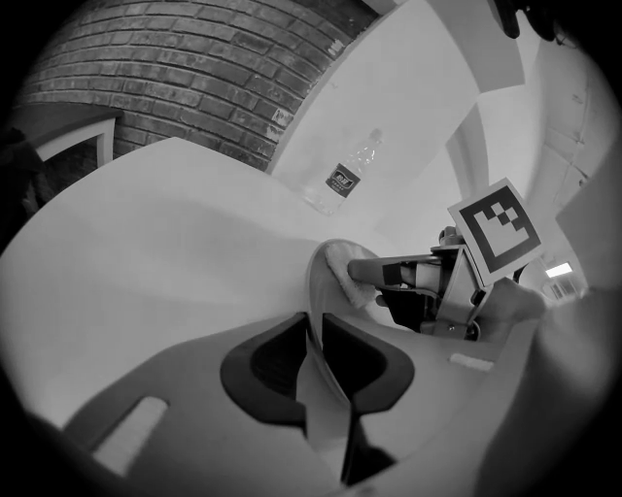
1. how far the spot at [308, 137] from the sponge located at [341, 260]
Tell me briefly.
Looks like 30.2 centimeters.
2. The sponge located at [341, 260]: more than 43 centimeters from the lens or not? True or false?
False.
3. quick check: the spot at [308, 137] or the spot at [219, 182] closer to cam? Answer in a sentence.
The spot at [219, 182] is the nearer one.
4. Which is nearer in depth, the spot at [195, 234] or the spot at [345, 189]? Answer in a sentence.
The nearer one is the spot at [195, 234].
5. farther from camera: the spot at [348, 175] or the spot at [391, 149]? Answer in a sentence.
The farther one is the spot at [391, 149].
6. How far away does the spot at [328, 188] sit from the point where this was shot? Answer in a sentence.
The depth is 32.0 centimeters.
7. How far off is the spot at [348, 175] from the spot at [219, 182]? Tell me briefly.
Close to 25.0 centimeters.
